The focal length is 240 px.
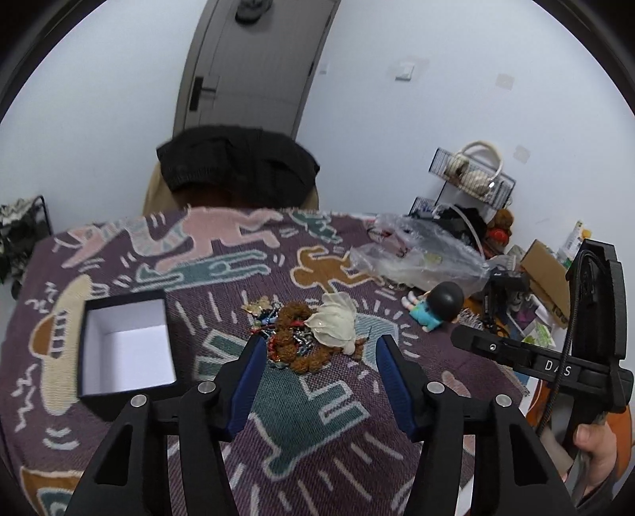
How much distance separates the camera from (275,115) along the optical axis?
1.418 metres

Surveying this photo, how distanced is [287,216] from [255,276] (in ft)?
0.663

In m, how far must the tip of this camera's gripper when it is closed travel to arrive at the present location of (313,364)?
0.142

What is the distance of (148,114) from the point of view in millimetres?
949

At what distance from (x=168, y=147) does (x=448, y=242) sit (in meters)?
0.721

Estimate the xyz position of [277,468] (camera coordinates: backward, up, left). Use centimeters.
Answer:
(-16.9, -17.5, 3.9)

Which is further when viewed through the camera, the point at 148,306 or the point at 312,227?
the point at 312,227

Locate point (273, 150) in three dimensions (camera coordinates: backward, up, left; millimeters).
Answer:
(-633, 363, 133)

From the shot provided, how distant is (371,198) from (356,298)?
871 mm

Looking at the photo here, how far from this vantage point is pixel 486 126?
1.937ft

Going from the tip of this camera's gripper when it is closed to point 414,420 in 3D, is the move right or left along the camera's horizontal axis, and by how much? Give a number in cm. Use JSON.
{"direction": "right", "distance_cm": 3.0}

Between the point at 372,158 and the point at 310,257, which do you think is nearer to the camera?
the point at 310,257

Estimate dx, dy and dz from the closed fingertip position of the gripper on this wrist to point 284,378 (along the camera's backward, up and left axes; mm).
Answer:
(-120, -78, 38)

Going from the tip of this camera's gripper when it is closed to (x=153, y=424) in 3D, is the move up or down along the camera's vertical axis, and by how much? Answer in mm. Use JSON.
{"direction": "down", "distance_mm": 17}

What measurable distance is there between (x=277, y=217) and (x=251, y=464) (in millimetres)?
449

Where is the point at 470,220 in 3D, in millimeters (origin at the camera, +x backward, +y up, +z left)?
(-640, 172, -467)

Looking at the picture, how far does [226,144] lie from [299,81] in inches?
49.26

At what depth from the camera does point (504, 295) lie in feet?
1.558

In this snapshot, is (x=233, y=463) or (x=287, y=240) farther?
(x=287, y=240)

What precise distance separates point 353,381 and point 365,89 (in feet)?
4.402

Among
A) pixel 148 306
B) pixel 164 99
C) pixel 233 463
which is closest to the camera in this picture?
pixel 233 463

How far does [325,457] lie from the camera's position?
7.45 inches

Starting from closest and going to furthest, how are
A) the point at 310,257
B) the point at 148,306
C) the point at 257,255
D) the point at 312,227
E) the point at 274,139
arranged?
the point at 148,306, the point at 257,255, the point at 310,257, the point at 312,227, the point at 274,139

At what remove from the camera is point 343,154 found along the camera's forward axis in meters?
1.238

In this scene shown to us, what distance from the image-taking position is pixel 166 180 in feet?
1.597

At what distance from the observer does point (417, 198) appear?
29.78 inches

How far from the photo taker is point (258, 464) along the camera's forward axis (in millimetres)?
168
